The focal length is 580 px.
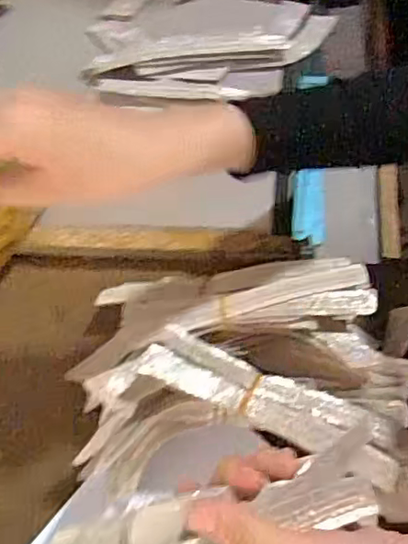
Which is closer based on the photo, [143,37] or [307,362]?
[307,362]

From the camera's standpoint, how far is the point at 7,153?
0.331m

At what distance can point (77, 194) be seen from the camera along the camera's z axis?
0.353 meters

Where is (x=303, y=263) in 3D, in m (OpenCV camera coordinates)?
(0.080, -0.008, 0.455)

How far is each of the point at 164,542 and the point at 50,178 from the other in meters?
0.198

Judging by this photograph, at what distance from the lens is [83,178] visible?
0.348 meters

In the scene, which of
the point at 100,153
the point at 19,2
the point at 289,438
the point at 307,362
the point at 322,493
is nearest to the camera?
the point at 322,493

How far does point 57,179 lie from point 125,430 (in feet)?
0.572

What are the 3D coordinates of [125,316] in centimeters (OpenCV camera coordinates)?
(-5.7, 3.2, 45.7)

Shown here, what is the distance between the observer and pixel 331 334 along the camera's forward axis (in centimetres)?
41.9

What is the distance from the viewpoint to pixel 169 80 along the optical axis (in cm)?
55.0

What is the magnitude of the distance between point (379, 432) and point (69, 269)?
28.7 cm

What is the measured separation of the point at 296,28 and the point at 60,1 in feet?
0.835

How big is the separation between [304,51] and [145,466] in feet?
1.292

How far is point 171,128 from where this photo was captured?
1.160ft

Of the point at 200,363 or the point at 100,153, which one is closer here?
the point at 100,153

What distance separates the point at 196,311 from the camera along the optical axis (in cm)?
43.6

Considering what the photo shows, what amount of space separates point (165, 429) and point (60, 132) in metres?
0.219

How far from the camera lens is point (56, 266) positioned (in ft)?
1.718

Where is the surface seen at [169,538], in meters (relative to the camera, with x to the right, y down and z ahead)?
(-0.013, 0.119, 0.281)

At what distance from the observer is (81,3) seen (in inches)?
24.00

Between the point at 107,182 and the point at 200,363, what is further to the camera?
the point at 200,363

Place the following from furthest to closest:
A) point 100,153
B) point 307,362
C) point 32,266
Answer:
point 32,266 → point 307,362 → point 100,153
